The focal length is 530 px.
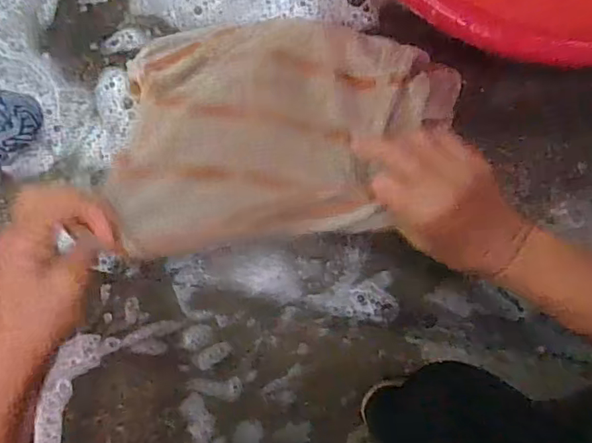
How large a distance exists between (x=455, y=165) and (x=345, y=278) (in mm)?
173

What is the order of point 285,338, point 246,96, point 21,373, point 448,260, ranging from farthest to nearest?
point 285,338 → point 246,96 → point 448,260 → point 21,373

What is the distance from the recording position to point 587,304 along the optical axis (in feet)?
1.156

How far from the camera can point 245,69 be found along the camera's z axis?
18.20 inches

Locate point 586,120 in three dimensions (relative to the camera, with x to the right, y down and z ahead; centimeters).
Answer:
(27.1, -9.5, 49.6)

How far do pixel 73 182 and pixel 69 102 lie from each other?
7.6cm

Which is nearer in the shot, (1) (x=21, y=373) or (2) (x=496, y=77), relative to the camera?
(1) (x=21, y=373)

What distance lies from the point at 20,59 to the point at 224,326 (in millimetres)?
361

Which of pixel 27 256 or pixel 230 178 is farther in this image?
pixel 230 178

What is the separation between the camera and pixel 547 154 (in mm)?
498

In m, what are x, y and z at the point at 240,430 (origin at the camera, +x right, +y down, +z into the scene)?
(-0.068, 0.256, 0.650)

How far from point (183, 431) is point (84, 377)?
0.470 ft

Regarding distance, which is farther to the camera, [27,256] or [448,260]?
[448,260]

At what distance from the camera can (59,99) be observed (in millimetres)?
510

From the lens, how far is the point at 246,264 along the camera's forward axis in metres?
0.506

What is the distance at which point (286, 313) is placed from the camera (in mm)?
639

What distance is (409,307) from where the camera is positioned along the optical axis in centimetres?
50.4

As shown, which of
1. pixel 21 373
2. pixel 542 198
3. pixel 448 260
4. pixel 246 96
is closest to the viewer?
pixel 21 373

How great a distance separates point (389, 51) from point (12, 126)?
346mm

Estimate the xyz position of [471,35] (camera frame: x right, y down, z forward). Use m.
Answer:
(0.126, -0.134, 0.381)

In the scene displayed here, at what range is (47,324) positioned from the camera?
33.6 cm

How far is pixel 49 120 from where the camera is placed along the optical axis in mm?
509

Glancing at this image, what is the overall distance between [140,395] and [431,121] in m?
0.476
